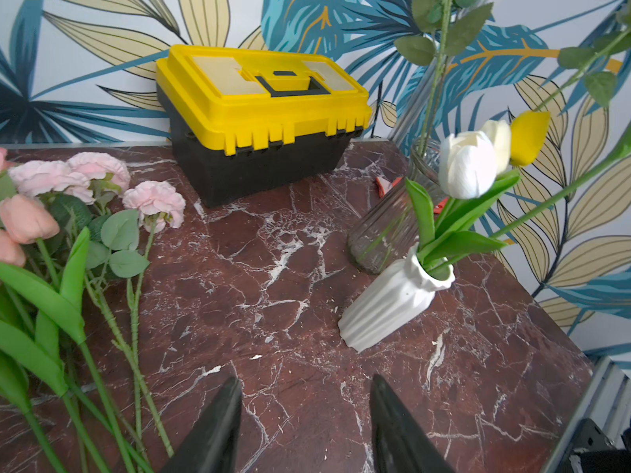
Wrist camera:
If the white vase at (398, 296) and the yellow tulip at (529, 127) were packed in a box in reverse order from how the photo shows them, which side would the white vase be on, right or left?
right
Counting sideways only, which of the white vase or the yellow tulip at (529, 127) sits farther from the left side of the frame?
the yellow tulip
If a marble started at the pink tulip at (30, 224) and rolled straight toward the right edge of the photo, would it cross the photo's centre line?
yes
